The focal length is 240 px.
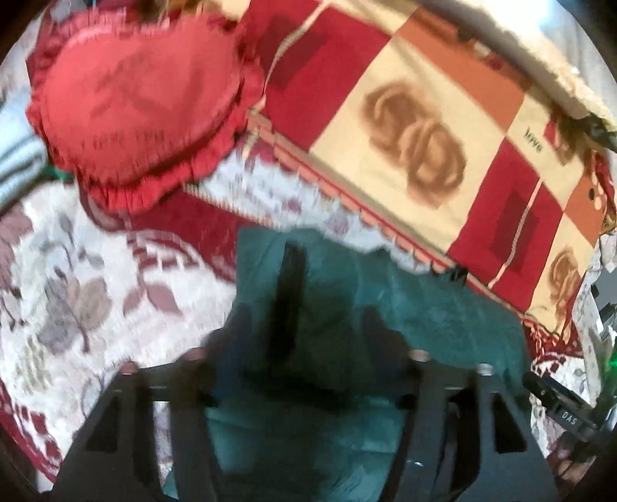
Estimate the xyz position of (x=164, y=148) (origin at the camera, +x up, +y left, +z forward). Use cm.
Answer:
(14.9, 20.2, 27.3)

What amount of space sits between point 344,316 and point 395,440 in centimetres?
12.6

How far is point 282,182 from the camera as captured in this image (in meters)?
0.34

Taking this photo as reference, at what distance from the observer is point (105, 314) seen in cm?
18.7

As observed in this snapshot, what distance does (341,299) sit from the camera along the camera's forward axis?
0.21 m

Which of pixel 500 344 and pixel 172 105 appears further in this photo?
pixel 172 105

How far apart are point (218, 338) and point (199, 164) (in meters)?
0.33

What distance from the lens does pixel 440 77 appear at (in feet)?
0.85

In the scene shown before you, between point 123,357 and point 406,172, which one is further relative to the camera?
point 406,172

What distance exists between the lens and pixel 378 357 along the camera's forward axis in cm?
8.2

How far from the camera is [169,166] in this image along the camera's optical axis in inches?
11.96

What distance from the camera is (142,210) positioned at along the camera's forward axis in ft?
0.97

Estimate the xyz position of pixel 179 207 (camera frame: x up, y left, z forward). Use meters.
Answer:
(0.069, 0.192, 0.322)

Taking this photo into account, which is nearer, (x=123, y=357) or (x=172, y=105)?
(x=123, y=357)

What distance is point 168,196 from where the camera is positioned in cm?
32.0

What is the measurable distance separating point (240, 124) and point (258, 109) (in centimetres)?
4.3

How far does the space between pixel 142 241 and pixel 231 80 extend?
282mm
